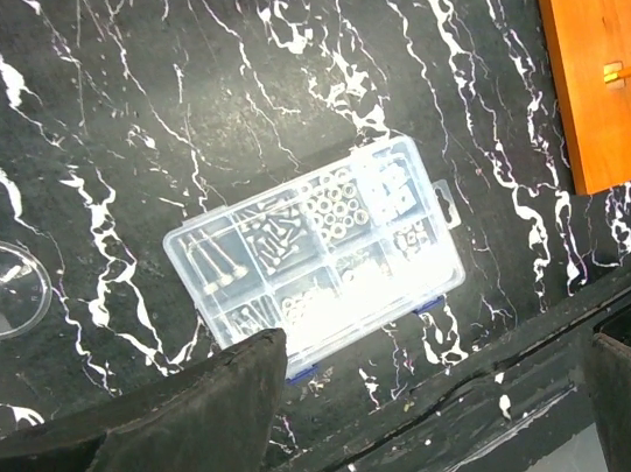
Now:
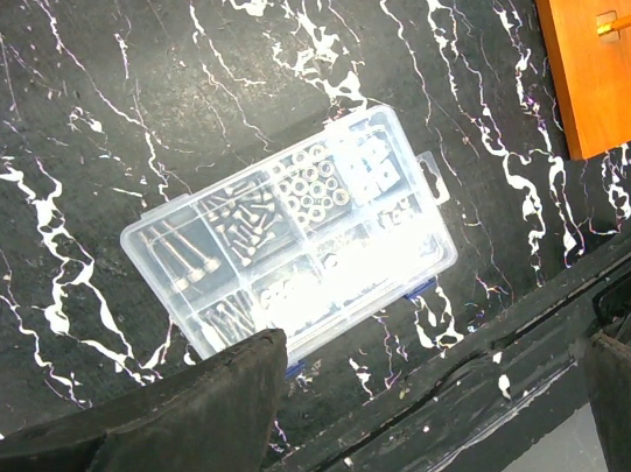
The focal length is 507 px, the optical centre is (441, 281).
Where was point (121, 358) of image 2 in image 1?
[152, 352]
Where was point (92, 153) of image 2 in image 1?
[144, 166]
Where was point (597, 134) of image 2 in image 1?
[602, 172]
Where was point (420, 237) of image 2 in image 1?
[431, 257]
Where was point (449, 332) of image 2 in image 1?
[454, 350]
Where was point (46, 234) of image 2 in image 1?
[97, 235]
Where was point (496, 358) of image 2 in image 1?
[498, 378]
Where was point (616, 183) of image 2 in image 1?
[619, 219]
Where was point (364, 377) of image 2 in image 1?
[372, 386]
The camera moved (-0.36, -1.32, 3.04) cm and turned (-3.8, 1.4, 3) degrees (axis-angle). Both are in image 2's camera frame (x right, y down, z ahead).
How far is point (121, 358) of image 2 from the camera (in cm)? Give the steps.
Match in image 1: (152, 352)
Lens distortion: small
Without the rotation = (152, 352) rotated by (3.8, -1.4, -3) degrees = (141, 334)
Shift in y = 334 - 358 = -24 px
Pixels from centre = 334 - 281 = 53 px
Depth = (focal length · move down - pixels from centre · move ahead) / shift = (507 · (-1.32) - 53 · 3.04) / (-24) = (-669.24 - 161.12) / (-24) = -830.36 / (-24) = 34.6 cm
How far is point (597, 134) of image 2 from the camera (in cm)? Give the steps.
Match in image 1: (602, 172)
Lens distortion: small
Without the rotation = (602, 172) rotated by (3.8, -1.4, -3) degrees = (584, 129)
Shift in x = 584 - 597 = -13 px
Pixels from centre = 584 - 441 = 143 px
Depth = (focal length · move right - pixels from centre · move ahead) / shift = (507 · (-0.36) - 143 · 3.04) / (-13) = (-182.52 - 434.72) / (-13) = -617.24 / (-13) = 47.5 cm
